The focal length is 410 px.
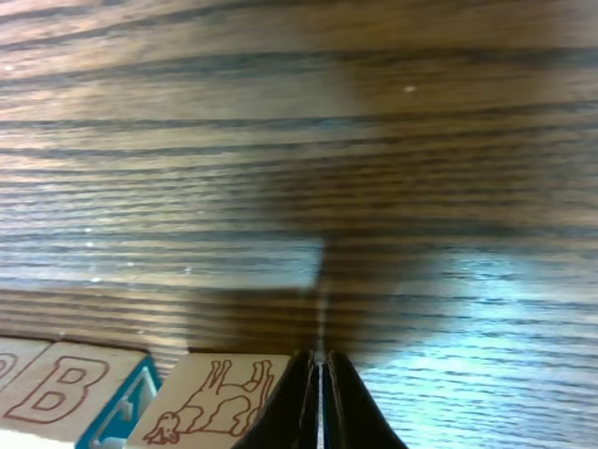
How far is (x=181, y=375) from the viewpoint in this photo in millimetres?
101

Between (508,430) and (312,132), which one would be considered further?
(508,430)

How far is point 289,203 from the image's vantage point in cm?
8.1

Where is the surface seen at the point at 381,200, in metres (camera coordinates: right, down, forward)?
(0.015, -0.004, 0.076)

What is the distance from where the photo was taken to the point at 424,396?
9.6 centimetres

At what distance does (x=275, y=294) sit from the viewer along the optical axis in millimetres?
93

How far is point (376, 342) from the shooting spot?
0.302 ft

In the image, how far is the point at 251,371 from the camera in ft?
0.32

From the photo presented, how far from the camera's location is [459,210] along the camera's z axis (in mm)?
73

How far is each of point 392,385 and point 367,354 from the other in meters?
0.01

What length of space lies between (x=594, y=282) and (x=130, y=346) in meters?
0.11

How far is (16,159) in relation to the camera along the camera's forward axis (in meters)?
0.09

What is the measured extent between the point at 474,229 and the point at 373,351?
0.04 metres

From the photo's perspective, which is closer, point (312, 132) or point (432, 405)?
point (312, 132)

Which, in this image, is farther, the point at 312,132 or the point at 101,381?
the point at 101,381

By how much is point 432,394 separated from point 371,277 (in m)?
0.04

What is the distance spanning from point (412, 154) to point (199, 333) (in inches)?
2.76

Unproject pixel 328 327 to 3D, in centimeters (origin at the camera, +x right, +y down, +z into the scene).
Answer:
(0.7, 2.4, 9.4)

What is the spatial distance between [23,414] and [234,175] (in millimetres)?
78

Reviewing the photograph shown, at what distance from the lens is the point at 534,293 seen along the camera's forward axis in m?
0.08

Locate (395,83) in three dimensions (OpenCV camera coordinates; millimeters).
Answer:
(16, -23, 66)
